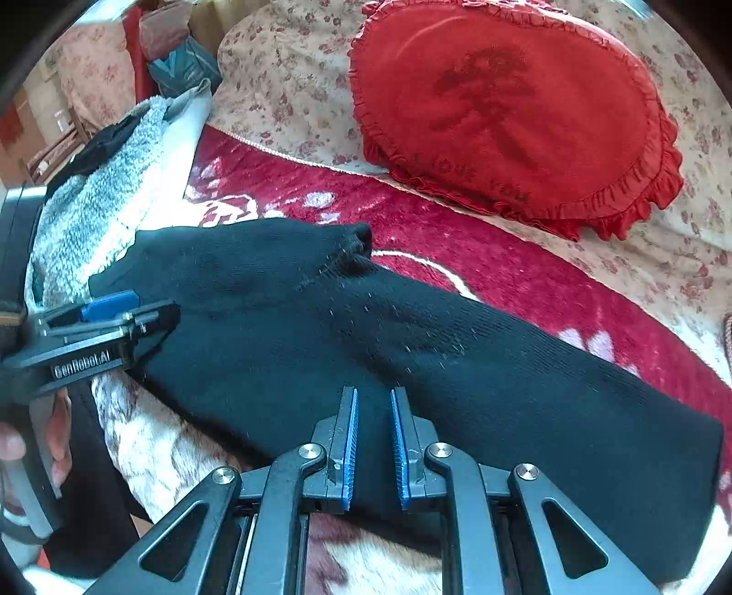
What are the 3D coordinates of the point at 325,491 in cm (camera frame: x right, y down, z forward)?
(-1.1, 4.5, 6.6)

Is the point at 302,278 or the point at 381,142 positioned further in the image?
the point at 381,142

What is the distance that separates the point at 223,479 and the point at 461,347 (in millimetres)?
114

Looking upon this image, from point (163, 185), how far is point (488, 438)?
474mm

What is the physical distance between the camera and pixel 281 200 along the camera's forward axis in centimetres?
27.0

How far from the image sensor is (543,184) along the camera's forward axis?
0.223 m

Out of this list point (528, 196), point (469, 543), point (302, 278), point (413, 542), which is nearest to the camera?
point (469, 543)

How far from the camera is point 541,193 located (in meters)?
0.231

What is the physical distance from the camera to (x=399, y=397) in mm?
110

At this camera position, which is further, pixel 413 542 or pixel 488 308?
pixel 488 308

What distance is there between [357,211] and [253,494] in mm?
236

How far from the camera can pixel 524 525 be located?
0.048 metres

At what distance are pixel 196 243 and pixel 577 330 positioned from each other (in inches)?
11.70

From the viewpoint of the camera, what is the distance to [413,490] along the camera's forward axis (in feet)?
0.216

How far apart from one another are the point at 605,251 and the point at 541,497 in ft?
1.134

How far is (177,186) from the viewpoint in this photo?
1.033 feet

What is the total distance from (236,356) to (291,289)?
0.166 ft

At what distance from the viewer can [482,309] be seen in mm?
136

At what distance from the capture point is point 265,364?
0.145 metres

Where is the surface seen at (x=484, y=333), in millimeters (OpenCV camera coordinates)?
(57, 4, 131)

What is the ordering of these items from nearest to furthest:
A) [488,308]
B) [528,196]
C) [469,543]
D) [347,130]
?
[469,543] < [488,308] < [528,196] < [347,130]

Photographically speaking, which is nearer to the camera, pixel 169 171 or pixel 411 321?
pixel 411 321

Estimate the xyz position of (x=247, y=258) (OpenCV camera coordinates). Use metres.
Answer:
(-0.083, -0.045, 0.178)
